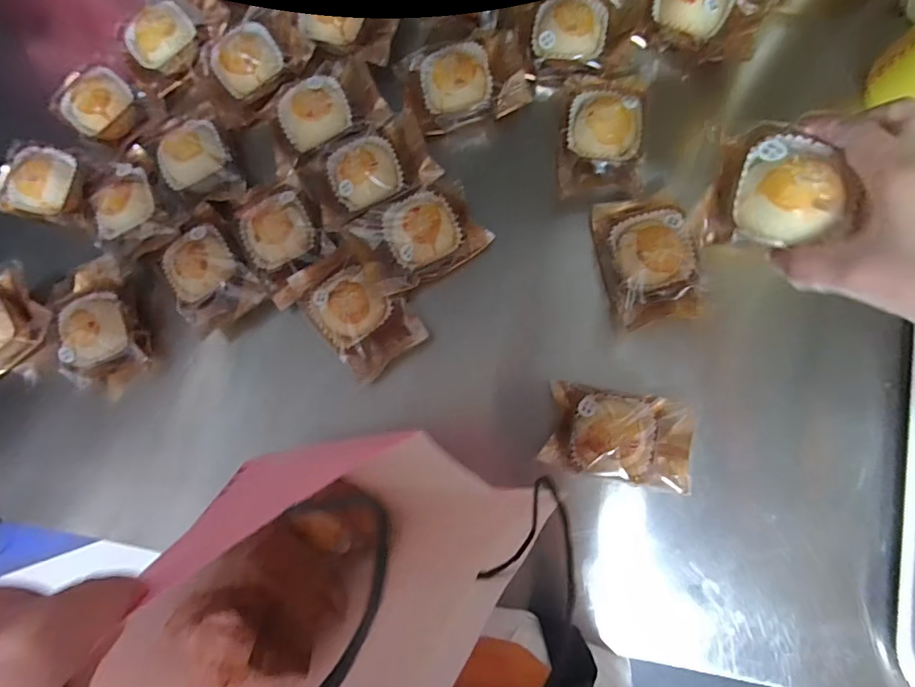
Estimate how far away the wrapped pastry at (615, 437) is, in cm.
42.0
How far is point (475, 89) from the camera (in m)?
0.447
